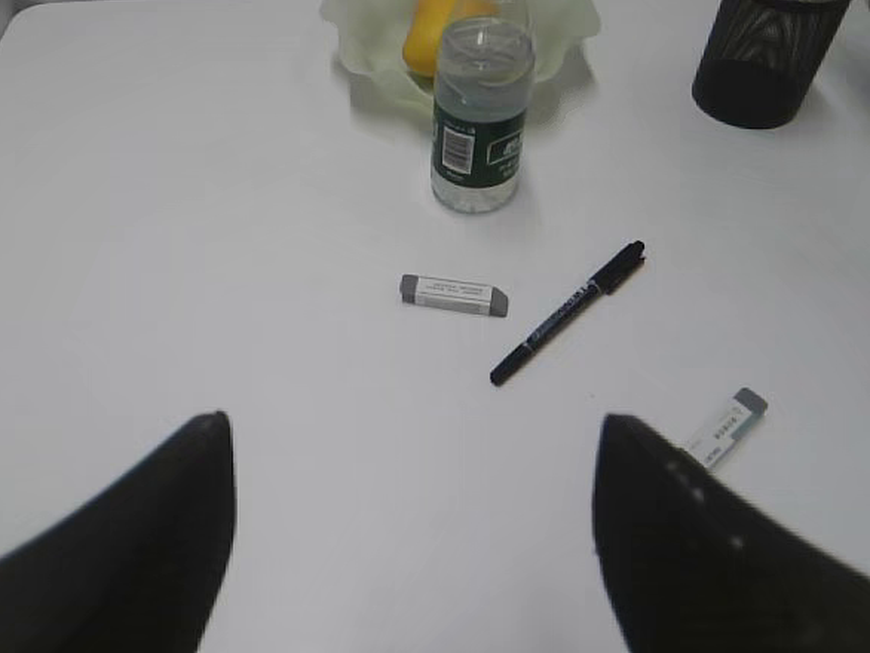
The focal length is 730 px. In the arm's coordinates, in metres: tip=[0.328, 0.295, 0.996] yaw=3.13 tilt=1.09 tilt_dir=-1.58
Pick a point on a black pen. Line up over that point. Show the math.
Black pen: pixel (604, 282)
Where the gripper would land: below the picture
Error right in the picture ~ 0.123 m
Error up in the picture ~ 0.234 m
Picture right, in the arm's axes = (cos(yaw), sin(yaw)) = (cos(3.13), sin(3.13)) = (-1.000, 0.012)
Picture up, in the arm's axes = (-sin(yaw), cos(yaw)) = (-0.012, -1.000)
Move = error right * picture right + error up * picture up = 0.123 * (-1.000, 0.012) + 0.234 * (-0.012, -1.000) = (-0.126, -0.233) m
Goal = tip + move = (0.328, 0.295) + (-0.126, -0.233) = (0.202, 0.062) m
Length of the move = sqrt((-0.126)**2 + (-0.233)**2) = 0.265 m
Lined up to begin with (within 0.02 m)? 0.265 >= 0.02, so no
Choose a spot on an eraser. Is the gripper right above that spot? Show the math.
Eraser: pixel (469, 297)
Where the gripper would land: below the picture
Error right in the picture ~ 0.041 m
Error up in the picture ~ 0.221 m
Picture right, in the arm's axes = (cos(yaw), sin(yaw)) = (cos(3.13), sin(3.13)) = (-1.000, 0.012)
Picture up, in the arm's axes = (-sin(yaw), cos(yaw)) = (-0.012, -1.000)
Move = error right * picture right + error up * picture up = 0.041 * (-1.000, 0.012) + 0.221 * (-0.012, -1.000) = (-0.044, -0.221) m
Goal = tip + move = (0.328, 0.295) + (-0.044, -0.221) = (0.284, 0.074) m
Length of the move = sqrt((-0.044)**2 + (-0.221)**2) = 0.225 m
Lined up (within 0.02 m)? 0.225 >= 0.02, so no
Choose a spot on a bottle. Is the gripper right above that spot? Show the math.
Bottle: pixel (486, 52)
Where the gripper would land: below the picture
Error right in the picture ~ 0.045 m
Error up in the picture ~ 0.308 m
Picture right, in the arm's axes = (cos(yaw), sin(yaw)) = (cos(3.13), sin(3.13)) = (-1.000, 0.012)
Picture up, in the arm's axes = (-sin(yaw), cos(yaw)) = (-0.012, -1.000)
Move = error right * picture right + error up * picture up = 0.045 * (-1.000, 0.012) + 0.308 * (-0.012, -1.000) = (-0.049, -0.307) m
Goal = tip + move = (0.328, 0.295) + (-0.049, -0.307) = (0.279, -0.012) m
Length of the move = sqrt((-0.049)**2 + (-0.307)**2) = 0.311 m
Lined up (within 0.02 m)? 0.311 >= 0.02, so no
